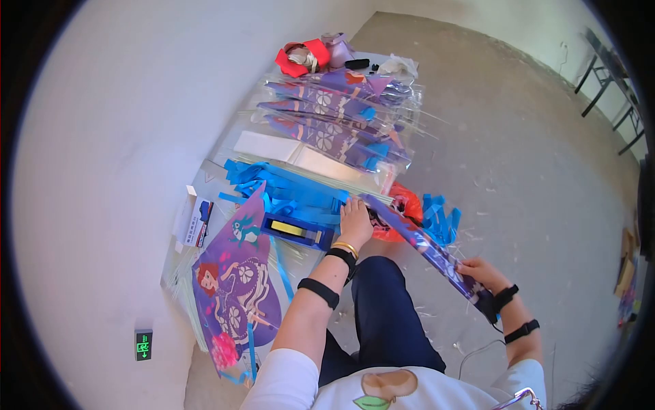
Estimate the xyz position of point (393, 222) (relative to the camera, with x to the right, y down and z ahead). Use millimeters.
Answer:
(149, 37, 521)

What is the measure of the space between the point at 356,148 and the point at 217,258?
694 millimetres

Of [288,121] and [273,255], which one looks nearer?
[273,255]

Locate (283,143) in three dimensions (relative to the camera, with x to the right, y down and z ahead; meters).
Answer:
(-0.200, -0.250, 0.780)

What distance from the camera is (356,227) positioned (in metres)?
0.493

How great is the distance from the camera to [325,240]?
1.895 ft

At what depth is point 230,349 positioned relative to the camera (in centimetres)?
64.4

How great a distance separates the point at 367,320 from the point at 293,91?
834mm

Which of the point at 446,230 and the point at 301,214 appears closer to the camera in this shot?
the point at 301,214

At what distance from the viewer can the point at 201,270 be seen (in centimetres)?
76.9

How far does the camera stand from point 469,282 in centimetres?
42.2

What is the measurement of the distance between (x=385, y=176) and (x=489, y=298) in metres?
0.464

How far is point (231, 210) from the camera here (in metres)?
0.785

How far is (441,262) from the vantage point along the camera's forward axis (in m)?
0.458

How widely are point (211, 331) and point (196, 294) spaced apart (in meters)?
0.181

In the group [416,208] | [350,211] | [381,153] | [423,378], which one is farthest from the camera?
[416,208]

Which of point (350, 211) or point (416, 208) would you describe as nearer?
point (350, 211)

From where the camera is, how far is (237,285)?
70.4cm

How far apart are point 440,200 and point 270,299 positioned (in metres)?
0.924

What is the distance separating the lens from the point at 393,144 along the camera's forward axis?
647 millimetres

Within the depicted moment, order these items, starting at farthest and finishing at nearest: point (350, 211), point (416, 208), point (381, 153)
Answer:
point (416, 208) > point (381, 153) > point (350, 211)

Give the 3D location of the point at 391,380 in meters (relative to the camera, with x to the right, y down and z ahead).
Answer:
(0.087, 0.262, 0.229)

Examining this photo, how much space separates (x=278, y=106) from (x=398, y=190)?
62.8cm
